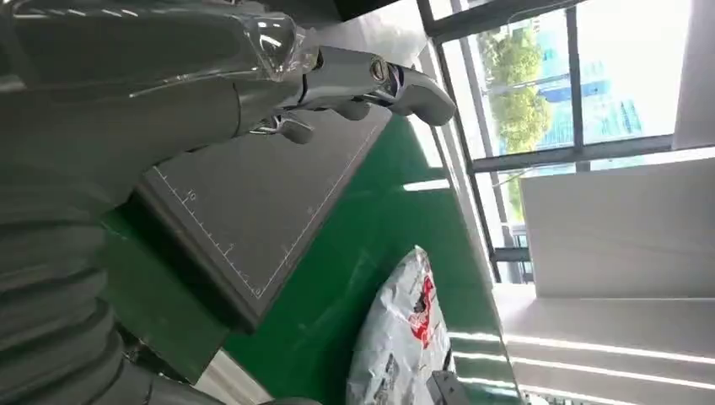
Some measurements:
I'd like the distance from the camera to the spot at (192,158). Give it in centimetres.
24.0

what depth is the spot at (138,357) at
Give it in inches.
9.4

